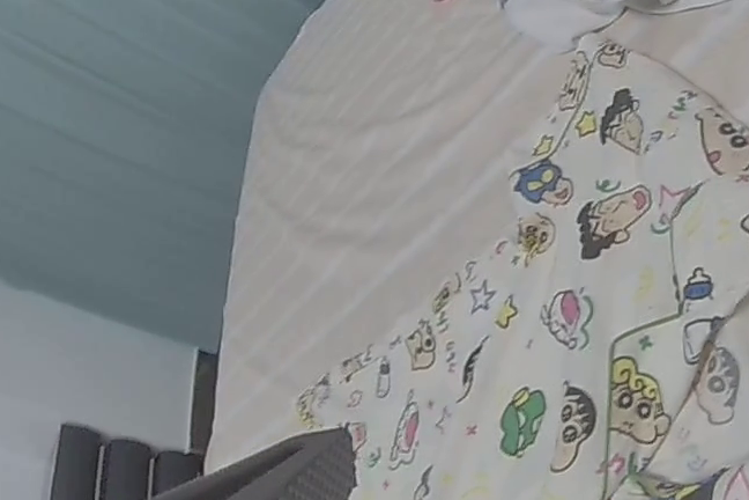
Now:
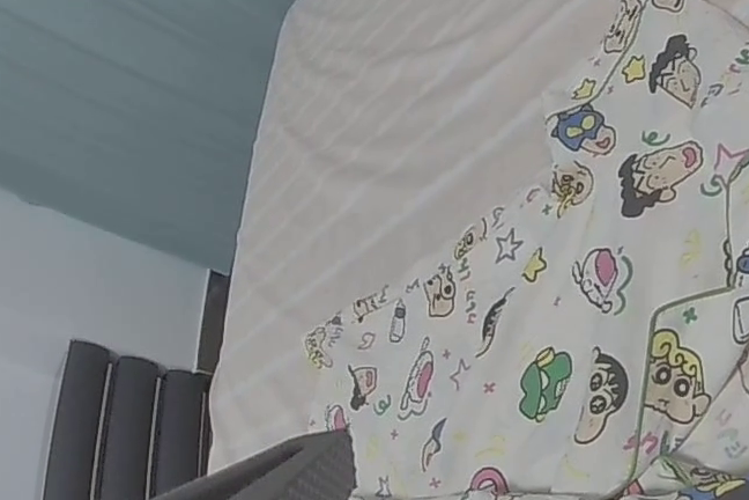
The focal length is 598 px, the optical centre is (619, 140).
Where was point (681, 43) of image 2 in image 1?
[626, 96]
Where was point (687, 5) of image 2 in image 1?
[629, 60]
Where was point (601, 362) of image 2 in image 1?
[571, 395]
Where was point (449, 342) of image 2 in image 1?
[432, 392]
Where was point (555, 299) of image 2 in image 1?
[527, 341]
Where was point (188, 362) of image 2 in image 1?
[181, 443]
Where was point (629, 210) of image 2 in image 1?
[588, 252]
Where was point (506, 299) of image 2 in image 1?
[483, 346]
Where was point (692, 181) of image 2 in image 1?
[643, 221]
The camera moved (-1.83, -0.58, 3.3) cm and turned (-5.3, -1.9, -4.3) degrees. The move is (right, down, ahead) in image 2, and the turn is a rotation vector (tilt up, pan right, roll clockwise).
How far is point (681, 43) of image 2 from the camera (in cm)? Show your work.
In image 1: (626, 96)
Lens distortion: small
Without the rotation = (626, 96) rotated by (5.3, 1.9, 4.3) degrees = (651, 41)
Parallax in x = 651 - 681 = -30 px
Pixels from centre = 651 - 619 = 32 px
Depth = (focal length · move right - pixels from centre · move ahead) / parallax = (598 · (-1.83) - 32 · 3.3) / (-30) = (-1094.34 - 105.6) / (-30) = -1199.94 / (-30) = 40.0 cm
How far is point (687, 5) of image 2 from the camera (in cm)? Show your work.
In image 1: (629, 60)
Lens distortion: small
Without the rotation = (629, 60) rotated by (5.3, 1.9, 4.3) degrees = (657, 4)
Parallax in x = 657 - 687 = -30 px
Pixels from centre = 657 - 619 = 38 px
Depth = (focal length · move right - pixels from centre · move ahead) / parallax = (598 · (-1.83) - 38 · 3.3) / (-30) = (-1094.34 - 125.4) / (-30) = -1219.74 / (-30) = 40.7 cm
